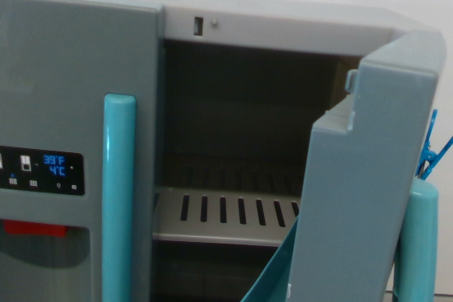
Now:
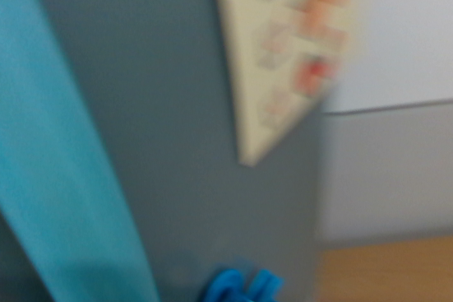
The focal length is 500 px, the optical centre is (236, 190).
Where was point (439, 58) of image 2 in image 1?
[446, 269]
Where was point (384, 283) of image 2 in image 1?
out of view
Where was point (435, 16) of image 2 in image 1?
[444, 240]
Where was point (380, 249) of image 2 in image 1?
out of view
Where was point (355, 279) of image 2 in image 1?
out of view
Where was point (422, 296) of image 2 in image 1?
out of view
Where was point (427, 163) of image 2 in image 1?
out of view
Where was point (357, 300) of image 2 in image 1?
out of view
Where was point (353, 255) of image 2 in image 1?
out of view
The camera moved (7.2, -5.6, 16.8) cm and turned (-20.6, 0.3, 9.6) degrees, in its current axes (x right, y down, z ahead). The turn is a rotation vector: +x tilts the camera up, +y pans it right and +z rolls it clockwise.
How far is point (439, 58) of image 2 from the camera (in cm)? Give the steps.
In image 1: (446, 269)
Lens distortion: small
With the camera's turn undone = (446, 269) rotated by (20.6, -0.3, -9.6) degrees = (442, 51)
Parallax in y = 51 - 58 = -7 px, too small to triangulate
Depth by eye ~ 44.0 cm
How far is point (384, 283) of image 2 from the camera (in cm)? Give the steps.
In image 1: out of view, so can't triangulate
Depth by eye ~ 55.1 cm
